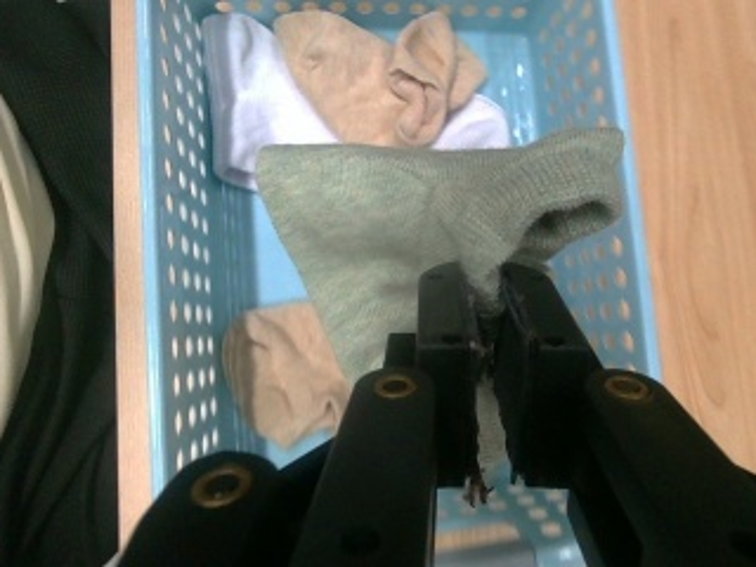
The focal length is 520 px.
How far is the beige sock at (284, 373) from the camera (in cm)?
27.0
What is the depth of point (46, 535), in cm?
29.0
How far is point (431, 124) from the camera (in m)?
0.28
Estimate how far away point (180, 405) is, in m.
0.21
